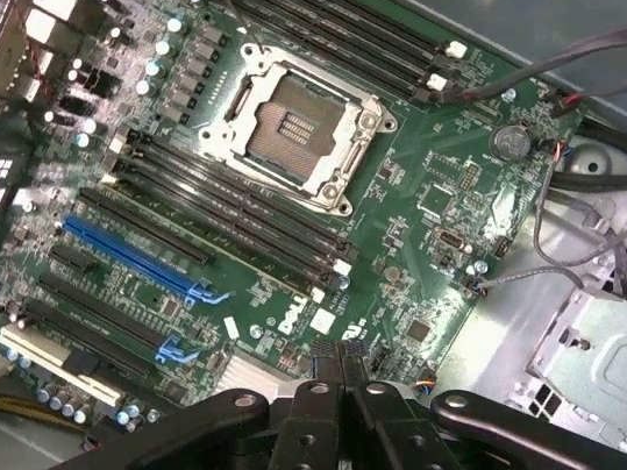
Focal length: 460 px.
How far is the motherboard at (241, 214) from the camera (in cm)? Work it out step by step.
Physical size ≈ 29.7 cm
Edge pixels: (32, 109), (460, 324)
Apparent size = √((460 − 32)² + (324 − 109)²) = 479 px
Distance = focal length × physical size ÷ apparent size = 460 × 29.7 ÷ 479 = 28.5 cm
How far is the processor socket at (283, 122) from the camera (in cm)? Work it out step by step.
Physical size ≈ 8.4 cm
Edge pixels: (235, 98), (361, 161)
Apparent size = √((361 − 235)² + (161 − 98)²) = 141 px
Distance = focal length × physical size ÷ apparent size = 460 × 8.4 ÷ 141 = 27.4 cm
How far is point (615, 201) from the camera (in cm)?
28.2
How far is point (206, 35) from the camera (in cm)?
27.1
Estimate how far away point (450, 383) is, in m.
0.294
